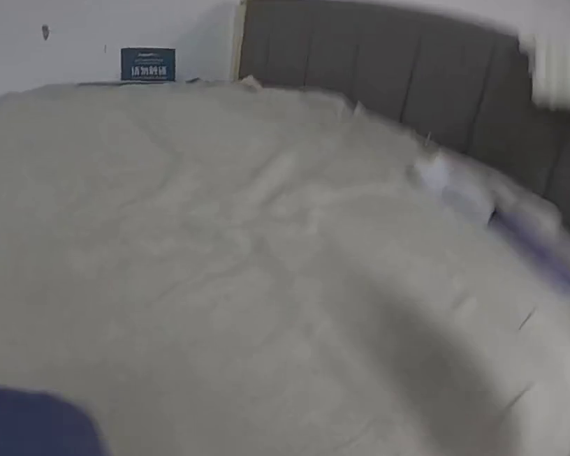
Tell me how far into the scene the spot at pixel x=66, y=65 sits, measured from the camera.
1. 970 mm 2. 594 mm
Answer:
1
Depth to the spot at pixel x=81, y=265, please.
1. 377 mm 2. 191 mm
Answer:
2
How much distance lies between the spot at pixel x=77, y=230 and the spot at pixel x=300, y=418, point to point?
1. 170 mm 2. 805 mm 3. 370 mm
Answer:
1
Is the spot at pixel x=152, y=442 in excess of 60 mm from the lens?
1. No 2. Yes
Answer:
2
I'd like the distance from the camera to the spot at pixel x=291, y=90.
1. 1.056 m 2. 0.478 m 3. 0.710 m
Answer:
1
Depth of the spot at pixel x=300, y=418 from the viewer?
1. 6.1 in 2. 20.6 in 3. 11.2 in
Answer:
1
